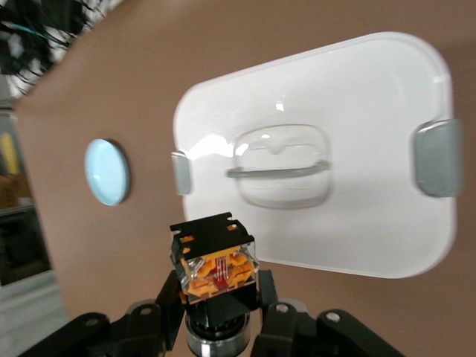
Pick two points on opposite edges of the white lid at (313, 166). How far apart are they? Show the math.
Real size ≈ 23.8 cm
Opposite edges: (311, 50), (316, 268)
Size in the image = sqrt((316 - 311)^2 + (268 - 50)^2) = 218 px
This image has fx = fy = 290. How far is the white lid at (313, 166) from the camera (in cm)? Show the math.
Distance from the camera = focal length * real size / size in the image = 290 * 23.8 / 218 = 31.7 cm
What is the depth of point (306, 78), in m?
0.300
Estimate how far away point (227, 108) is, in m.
0.361
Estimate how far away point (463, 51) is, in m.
0.342
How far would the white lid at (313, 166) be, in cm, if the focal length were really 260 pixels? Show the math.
Distance from the camera = focal length * real size / size in the image = 260 * 23.8 / 218 = 28.4 cm
